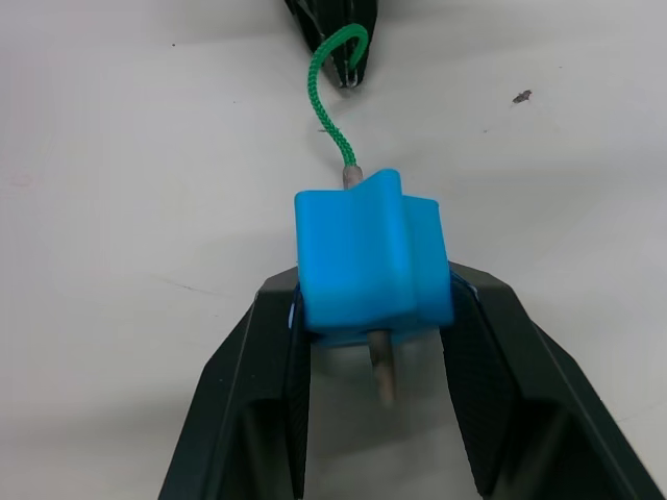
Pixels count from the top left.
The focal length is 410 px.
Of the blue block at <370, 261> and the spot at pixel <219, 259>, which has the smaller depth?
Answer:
blue block at <370, 261>
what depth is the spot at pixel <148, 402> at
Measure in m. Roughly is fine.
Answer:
0.09
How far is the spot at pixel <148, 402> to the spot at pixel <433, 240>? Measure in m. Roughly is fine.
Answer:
0.07
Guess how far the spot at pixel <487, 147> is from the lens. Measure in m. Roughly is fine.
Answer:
0.12
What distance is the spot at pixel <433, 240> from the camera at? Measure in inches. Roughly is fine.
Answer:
3
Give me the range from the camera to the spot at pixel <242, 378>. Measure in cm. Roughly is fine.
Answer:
6
